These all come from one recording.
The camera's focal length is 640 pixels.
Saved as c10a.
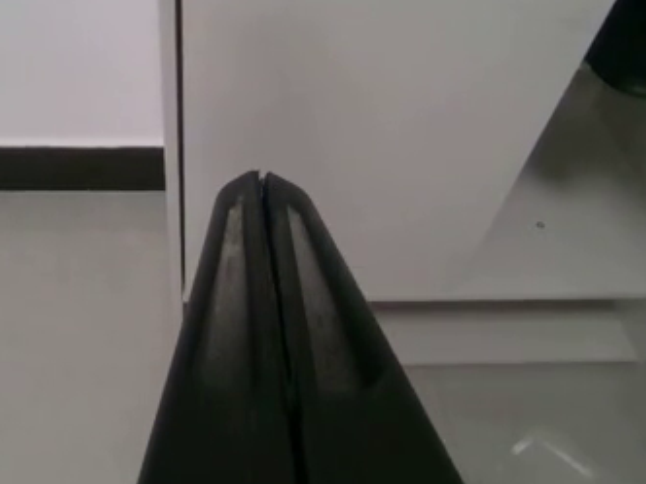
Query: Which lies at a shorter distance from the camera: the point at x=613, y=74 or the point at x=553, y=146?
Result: the point at x=613, y=74
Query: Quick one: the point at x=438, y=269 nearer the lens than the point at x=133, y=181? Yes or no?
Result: yes
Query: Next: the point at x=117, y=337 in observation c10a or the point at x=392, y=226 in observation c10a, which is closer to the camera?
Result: the point at x=392, y=226 in observation c10a
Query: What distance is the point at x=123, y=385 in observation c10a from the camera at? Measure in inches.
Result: ~26.0 inches
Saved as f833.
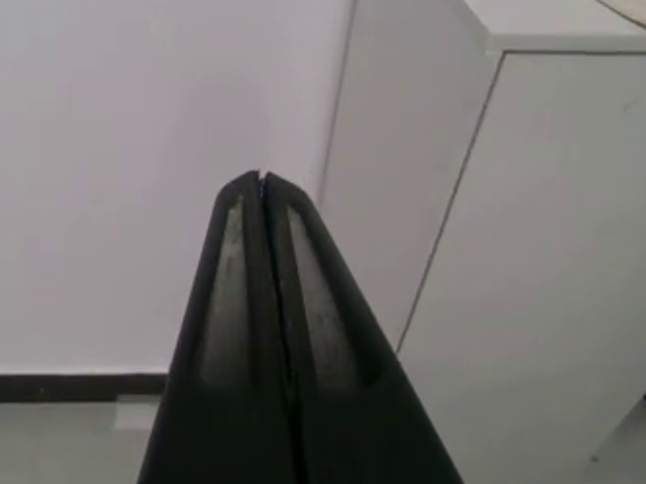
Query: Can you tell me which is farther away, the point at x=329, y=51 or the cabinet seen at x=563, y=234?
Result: the point at x=329, y=51
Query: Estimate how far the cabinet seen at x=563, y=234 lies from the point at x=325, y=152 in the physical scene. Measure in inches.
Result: ~13.1 inches
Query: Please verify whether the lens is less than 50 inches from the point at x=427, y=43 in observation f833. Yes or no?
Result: yes
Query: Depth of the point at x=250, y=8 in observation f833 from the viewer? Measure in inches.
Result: ~25.3 inches
